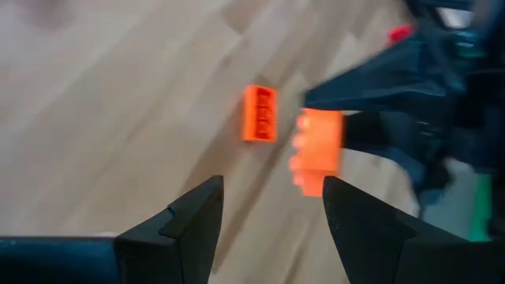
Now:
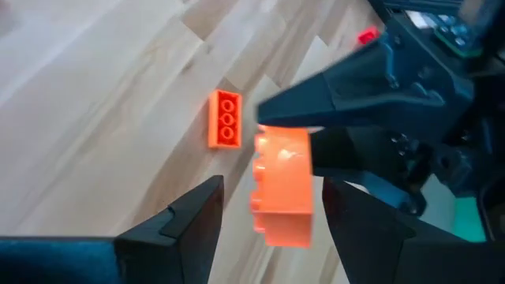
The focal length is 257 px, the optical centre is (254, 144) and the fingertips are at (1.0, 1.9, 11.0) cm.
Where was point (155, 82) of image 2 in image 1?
[194, 76]
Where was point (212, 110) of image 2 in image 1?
[247, 104]
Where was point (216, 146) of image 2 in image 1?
[251, 140]
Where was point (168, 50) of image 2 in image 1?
[206, 45]
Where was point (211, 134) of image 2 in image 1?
[246, 128]
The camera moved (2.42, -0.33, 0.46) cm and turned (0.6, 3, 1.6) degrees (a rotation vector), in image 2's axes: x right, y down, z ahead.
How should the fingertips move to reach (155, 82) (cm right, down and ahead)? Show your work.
Match in image 1: (194, 76)
Lens distortion: small
With the camera's turn undone = (194, 76) rotated by (-0.6, -3, -1.6) degrees = (178, 80)
Shift in x = 178 - 155 = 23 px
Pixels from centre = 178 - 254 = -76 px
Depth = (focal length * move right - pixels from centre * move ahead) / shift = (257 * 2.42 - (-76) * 0.46) / 23 = (621.94 - (-34.96)) / 23 = 656.9 / 23 = 28.6 cm
Right of the camera = (x - centre x) * depth / focal length = (155 - 254) * 28.6 / 257 = -11.0 cm
Down from the camera = (y - centre y) * depth / focal length = (82 - 144) * 28.6 / 257 = -6.9 cm
Offset = (right, down, depth) - fingertips = (-11.0, -6.9, 28.6) - (1.0, 1.9, 11.0) = (-12.0, -8.8, 17.6) cm
Between the fingers? no
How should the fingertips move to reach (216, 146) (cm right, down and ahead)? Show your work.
Match in image 1: (251, 140)
Lens distortion: small
With the camera's turn undone = (251, 140) rotated by (-0.6, -3, -1.6) degrees = (237, 143)
Shift in x = 237 - 216 = 21 px
Pixels from centre = 237 - 254 = -17 px
Depth = (focal length * move right - pixels from centre * move ahead) / shift = (257 * 2.42 - (-17) * 0.46) / 21 = (621.94 - (-7.82)) / 21 = 629.76 / 21 = 30.0 cm
Right of the camera = (x - centre x) * depth / focal length = (216 - 254) * 30.0 / 257 = -4.4 cm
Down from the camera = (y - centre y) * depth / focal length = (146 - 144) * 30.0 / 257 = 0.2 cm
Offset = (right, down, depth) - fingertips = (-4.4, 0.2, 30.0) - (1.0, 1.9, 11.0) = (-5.4, -1.7, 19.0) cm
Between the fingers? no
